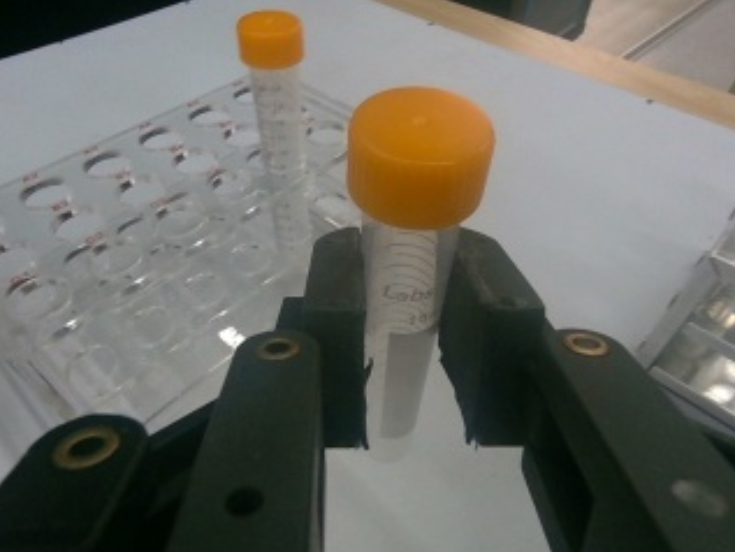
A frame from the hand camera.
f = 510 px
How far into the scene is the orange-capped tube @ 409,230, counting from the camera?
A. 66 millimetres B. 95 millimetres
A
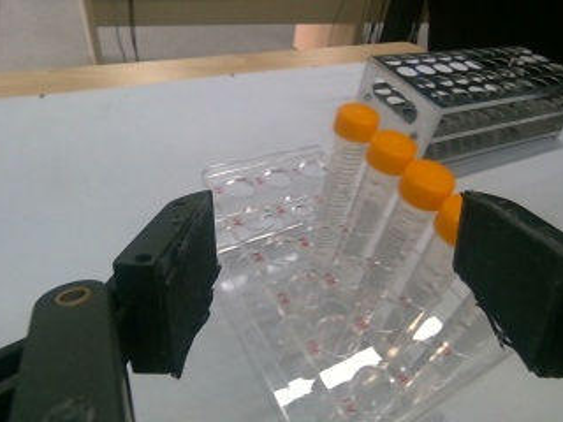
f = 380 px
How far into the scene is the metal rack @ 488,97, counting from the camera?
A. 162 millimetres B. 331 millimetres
B
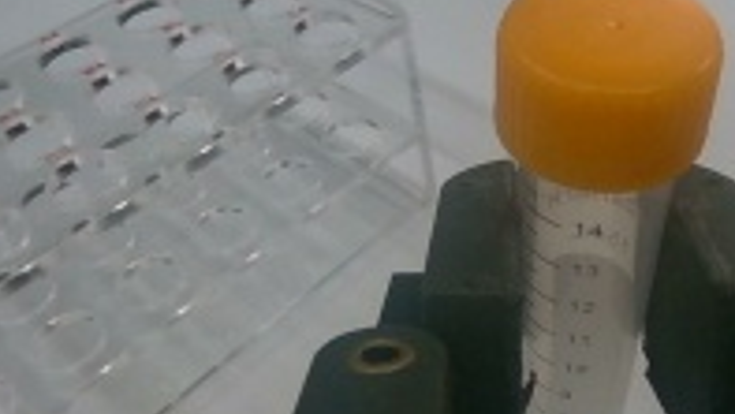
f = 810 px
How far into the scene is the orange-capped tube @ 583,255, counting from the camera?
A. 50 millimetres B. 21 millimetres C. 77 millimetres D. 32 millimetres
C
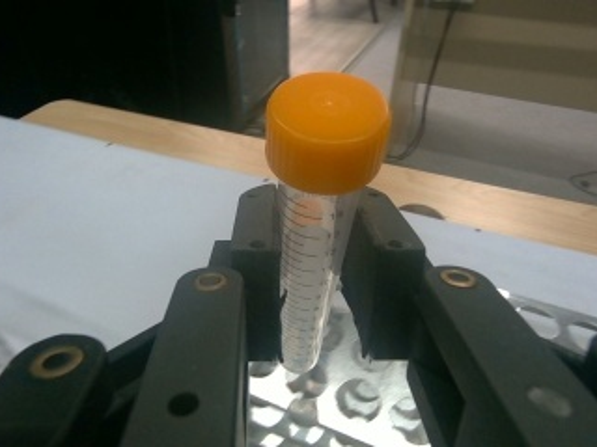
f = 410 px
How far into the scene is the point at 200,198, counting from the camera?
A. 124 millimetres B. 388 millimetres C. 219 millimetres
B
